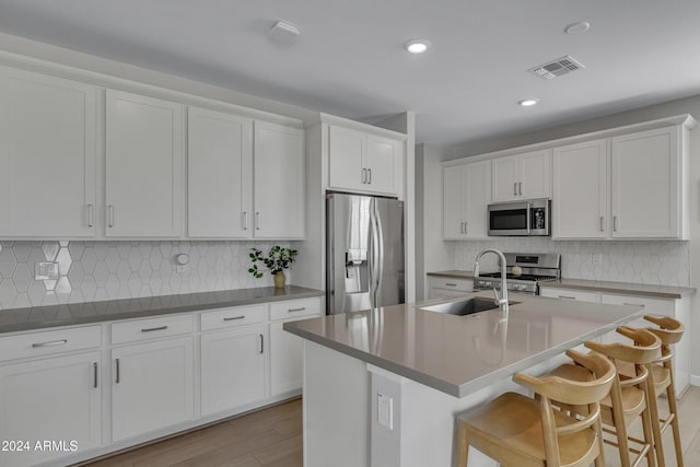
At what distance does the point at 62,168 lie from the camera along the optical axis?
246 cm

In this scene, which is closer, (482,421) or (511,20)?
(482,421)

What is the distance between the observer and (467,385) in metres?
1.18

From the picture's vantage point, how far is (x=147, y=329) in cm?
253

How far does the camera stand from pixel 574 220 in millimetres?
4004

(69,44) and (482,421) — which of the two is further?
(69,44)

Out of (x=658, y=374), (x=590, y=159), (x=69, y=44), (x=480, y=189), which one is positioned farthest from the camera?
(x=480, y=189)

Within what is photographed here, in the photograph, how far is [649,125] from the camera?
348 cm

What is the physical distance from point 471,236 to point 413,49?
2.95 m

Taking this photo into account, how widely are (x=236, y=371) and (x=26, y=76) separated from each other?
7.76 ft

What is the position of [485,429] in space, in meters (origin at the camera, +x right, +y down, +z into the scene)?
(0.52, 0.75, 1.46)

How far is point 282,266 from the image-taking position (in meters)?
3.63

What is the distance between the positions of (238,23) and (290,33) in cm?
31

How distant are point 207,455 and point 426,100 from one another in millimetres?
3364

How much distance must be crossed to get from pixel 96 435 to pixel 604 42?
408 cm

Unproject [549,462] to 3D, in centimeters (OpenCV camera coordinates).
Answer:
(65, 75, 126)

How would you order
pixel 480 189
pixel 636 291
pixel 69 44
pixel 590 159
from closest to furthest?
pixel 69 44 → pixel 636 291 → pixel 590 159 → pixel 480 189

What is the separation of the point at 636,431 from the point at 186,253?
3643 millimetres

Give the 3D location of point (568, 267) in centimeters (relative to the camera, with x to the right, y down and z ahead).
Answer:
(249, 39, 438)

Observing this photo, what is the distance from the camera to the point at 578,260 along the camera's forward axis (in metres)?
4.30

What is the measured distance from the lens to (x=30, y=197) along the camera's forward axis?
92.7 inches

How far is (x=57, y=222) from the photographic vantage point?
244cm

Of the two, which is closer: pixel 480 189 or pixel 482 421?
pixel 482 421
